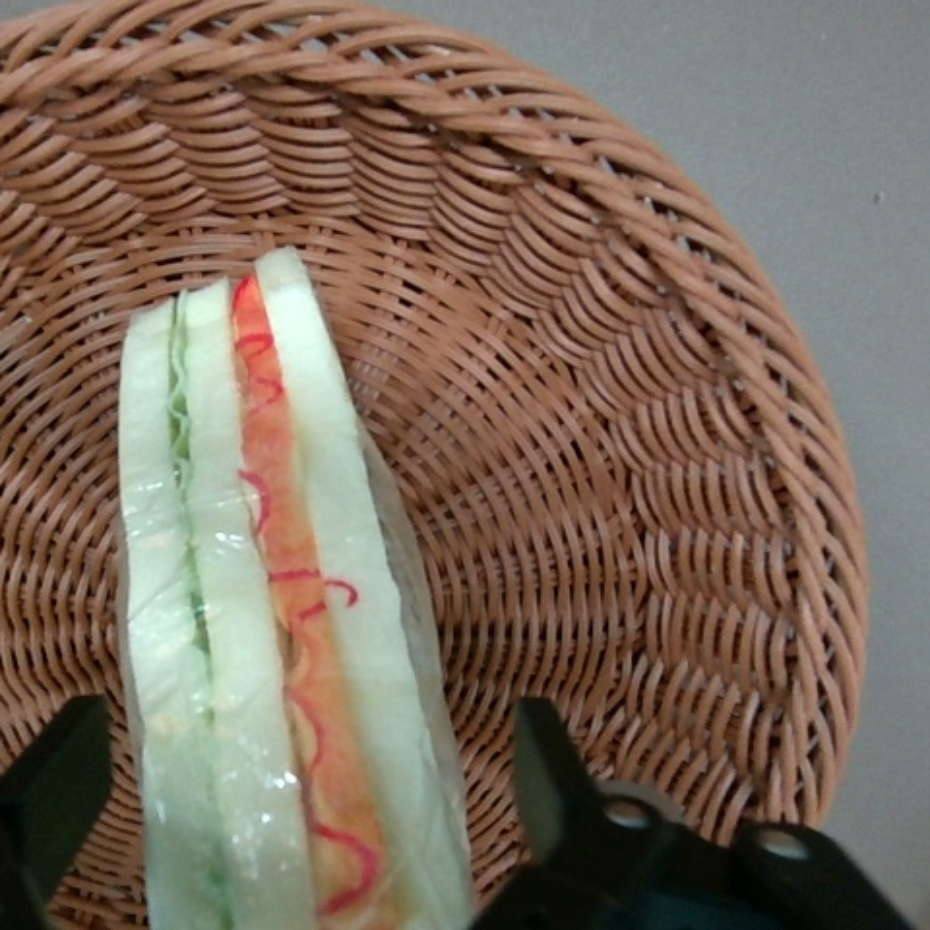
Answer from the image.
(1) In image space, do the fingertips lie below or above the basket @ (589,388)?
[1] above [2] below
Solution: [2] below
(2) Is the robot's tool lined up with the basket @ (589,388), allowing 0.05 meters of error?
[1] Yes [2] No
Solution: [2] No
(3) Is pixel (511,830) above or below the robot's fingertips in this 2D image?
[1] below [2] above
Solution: [1] below
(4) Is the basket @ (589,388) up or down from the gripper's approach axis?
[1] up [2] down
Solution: [1] up
